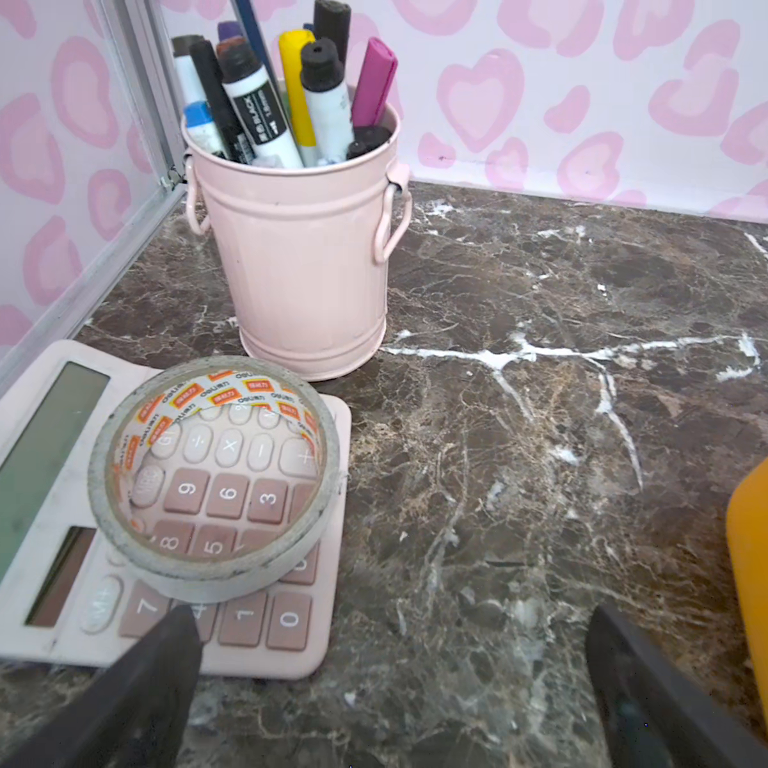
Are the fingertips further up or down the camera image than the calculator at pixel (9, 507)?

down

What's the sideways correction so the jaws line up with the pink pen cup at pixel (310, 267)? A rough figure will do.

4 centimeters to the left

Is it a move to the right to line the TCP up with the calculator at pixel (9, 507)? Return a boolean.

false

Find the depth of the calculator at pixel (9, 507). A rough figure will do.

16 centimeters

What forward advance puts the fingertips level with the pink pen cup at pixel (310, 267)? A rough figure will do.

13 centimeters

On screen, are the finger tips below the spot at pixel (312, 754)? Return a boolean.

false

